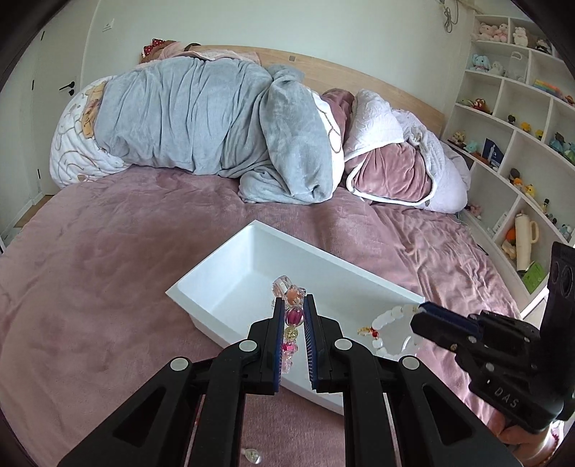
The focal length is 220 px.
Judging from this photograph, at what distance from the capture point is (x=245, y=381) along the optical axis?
66 millimetres

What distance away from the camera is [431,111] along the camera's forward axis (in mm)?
987

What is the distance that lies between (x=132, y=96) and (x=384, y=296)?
0.837 m

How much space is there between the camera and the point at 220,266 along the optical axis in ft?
1.024

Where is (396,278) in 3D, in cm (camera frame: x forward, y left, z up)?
(44.1, -23.4, -6.7)

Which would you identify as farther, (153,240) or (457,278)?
(457,278)

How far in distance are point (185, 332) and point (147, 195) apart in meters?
0.439

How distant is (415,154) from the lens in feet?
2.567

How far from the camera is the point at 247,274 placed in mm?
392

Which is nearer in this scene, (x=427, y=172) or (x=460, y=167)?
(x=427, y=172)

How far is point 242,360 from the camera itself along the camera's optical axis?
0.071 metres

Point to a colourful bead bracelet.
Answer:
[291,316]

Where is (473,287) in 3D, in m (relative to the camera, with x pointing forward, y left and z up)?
(0.534, -0.610, -0.130)

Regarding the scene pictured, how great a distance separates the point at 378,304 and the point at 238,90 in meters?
0.688

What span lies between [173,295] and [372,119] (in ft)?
2.398

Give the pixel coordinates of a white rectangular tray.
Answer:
[230,259]

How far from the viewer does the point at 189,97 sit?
1.671ft

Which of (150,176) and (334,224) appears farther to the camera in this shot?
(150,176)

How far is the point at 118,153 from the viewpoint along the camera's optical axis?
514mm
